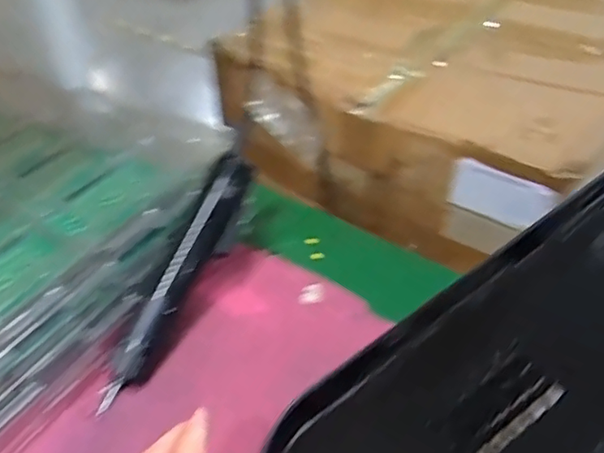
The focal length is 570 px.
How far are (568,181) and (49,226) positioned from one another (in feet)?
1.63

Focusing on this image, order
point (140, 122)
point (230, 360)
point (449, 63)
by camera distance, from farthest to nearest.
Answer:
point (449, 63) > point (140, 122) > point (230, 360)

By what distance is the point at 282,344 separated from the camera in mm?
448

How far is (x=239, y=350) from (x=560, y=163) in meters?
0.42

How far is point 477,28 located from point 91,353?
69.3 cm

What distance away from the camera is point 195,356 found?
1.420ft

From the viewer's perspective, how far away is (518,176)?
0.63 m

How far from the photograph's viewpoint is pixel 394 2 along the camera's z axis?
2.977 feet

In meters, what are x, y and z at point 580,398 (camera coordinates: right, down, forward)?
(0.220, 0.137, 0.466)

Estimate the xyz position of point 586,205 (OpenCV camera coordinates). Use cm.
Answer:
(18.5, -1.2, 39.6)

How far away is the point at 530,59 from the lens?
801mm

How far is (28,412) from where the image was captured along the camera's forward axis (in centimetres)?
38.2

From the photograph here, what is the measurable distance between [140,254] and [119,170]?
0.09 meters

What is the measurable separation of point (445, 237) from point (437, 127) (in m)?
0.14

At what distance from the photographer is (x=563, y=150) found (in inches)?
25.65

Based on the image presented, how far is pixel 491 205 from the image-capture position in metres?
0.67

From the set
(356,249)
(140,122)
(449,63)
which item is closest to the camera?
(356,249)

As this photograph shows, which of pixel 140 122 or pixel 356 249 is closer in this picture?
pixel 356 249

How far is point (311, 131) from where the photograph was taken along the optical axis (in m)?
0.48

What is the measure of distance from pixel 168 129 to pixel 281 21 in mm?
225

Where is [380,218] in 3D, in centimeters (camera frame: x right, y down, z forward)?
(10.3, -0.8, 78.1)

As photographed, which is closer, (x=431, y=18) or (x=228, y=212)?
(x=228, y=212)

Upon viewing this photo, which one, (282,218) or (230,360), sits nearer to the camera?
(230,360)
